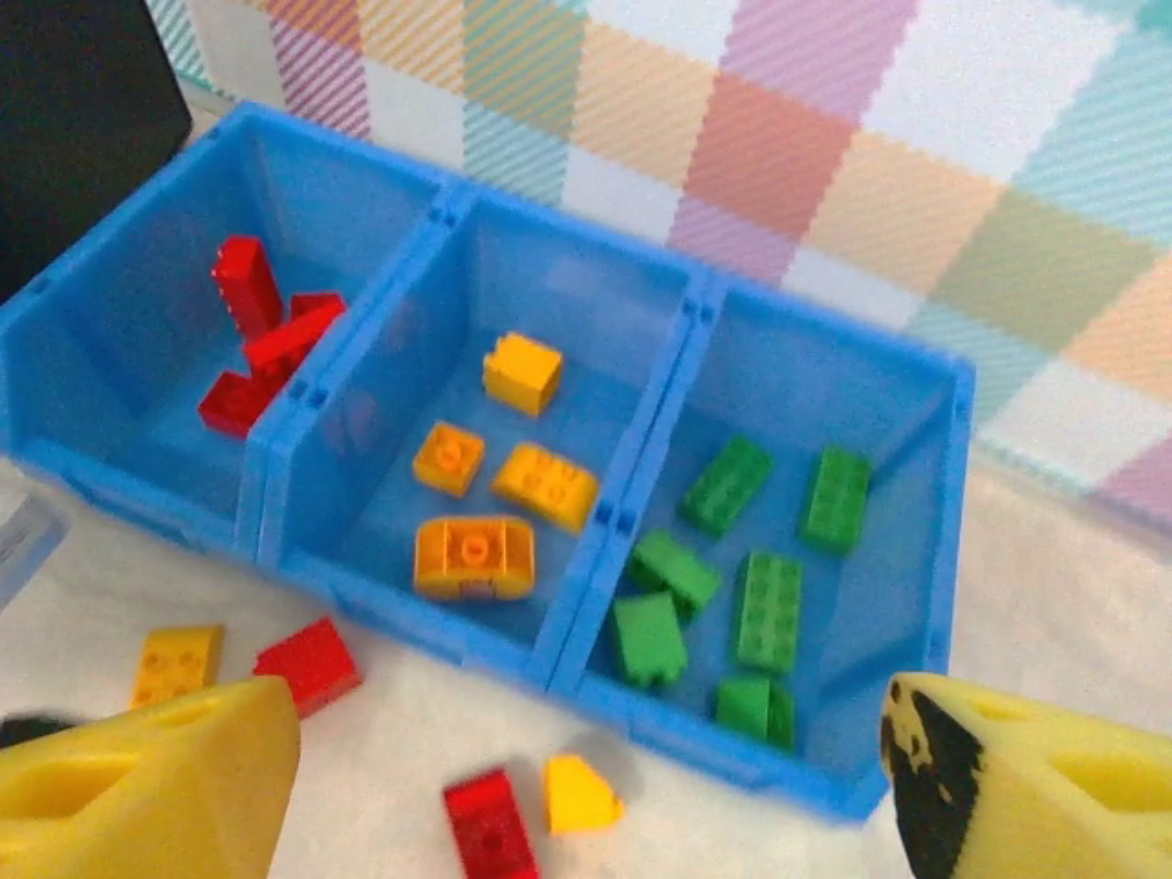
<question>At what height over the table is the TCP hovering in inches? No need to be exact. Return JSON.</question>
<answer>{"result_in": 12}</answer>
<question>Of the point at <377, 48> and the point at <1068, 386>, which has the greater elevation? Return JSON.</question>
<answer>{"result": "point at <377, 48>"}</answer>
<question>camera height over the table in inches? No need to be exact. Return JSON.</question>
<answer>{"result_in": 16}</answer>
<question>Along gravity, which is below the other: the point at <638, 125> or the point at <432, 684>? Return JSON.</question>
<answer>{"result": "point at <432, 684>"}</answer>
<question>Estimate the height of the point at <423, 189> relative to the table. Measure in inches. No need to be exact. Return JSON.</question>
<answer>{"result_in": 4}</answer>
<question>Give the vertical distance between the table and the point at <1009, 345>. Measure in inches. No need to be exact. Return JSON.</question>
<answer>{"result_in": 3}</answer>
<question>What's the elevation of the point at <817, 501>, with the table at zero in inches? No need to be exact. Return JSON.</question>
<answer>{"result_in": 1}</answer>
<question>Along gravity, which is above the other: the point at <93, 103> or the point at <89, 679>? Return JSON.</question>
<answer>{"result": "point at <93, 103>"}</answer>
